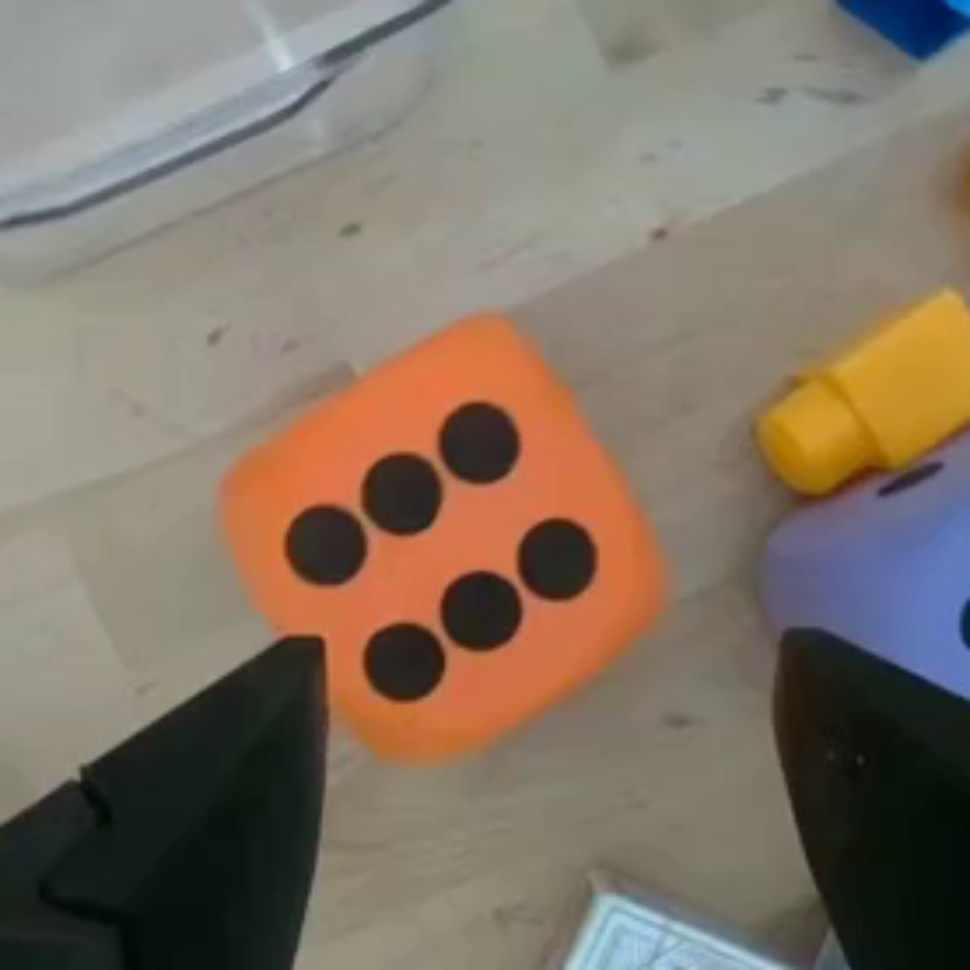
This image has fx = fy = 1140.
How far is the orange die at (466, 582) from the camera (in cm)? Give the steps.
True size ≈ 8.0 cm
Opposite edges: (340, 388), (548, 708)
Size in pixels = √((548 − 340)² + (708 − 388)²) = 382 px
Distance from the camera = focal length × true size / size in pixels = 1140 × 8.0 / 382 = 23.9 cm
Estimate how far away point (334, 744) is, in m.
0.320
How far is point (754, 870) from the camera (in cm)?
31.9
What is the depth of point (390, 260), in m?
0.310
